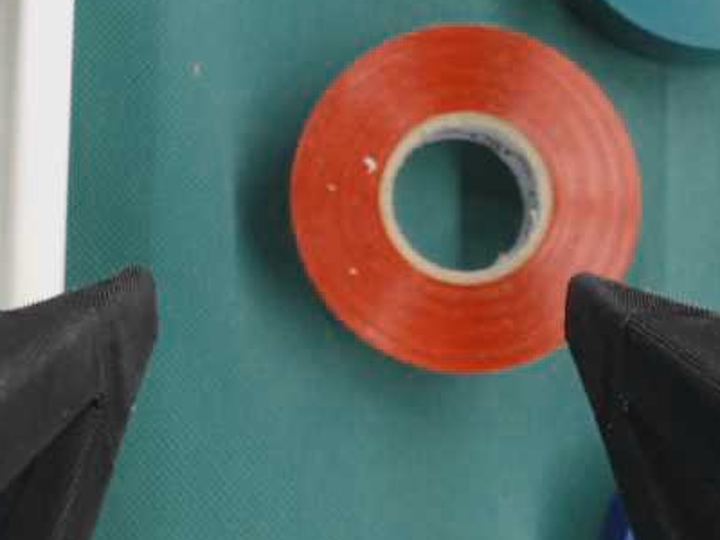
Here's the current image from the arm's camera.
Tell me the distance from the viewpoint to the red-orange tape at x=463, y=197. Report lengths in millimetres. Roughly is fine. Answer in JSON.
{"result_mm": 261}

Compare the depth of pixel x=62, y=299 and pixel x=672, y=197; which is closer to the camera? Answer in JSON.
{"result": "pixel x=62, y=299"}

How long would a straight line from the red-orange tape at x=463, y=197 to pixel x=672, y=197 be? Report lengths in millimetres. Roughly is fine. Answer in JSON.
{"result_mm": 48}

Camera distance of pixel x=242, y=456? Report lengths in millimetres. Roughly is fine. Answer in JSON.
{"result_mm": 254}

What is the depth value of pixel x=402, y=27? Report lengths in millimetres. Roughly is fine. Answer in JSON.
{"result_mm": 263}

